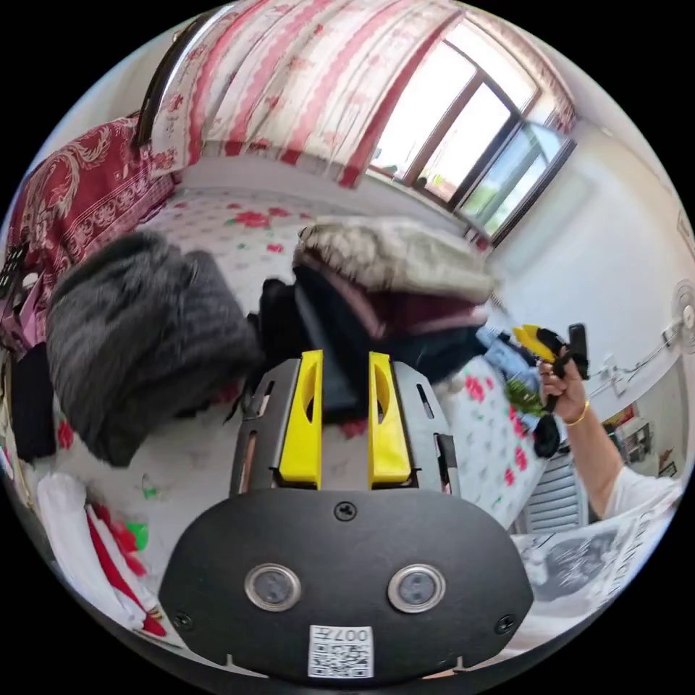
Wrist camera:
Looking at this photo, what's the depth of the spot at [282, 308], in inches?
12.7 inches
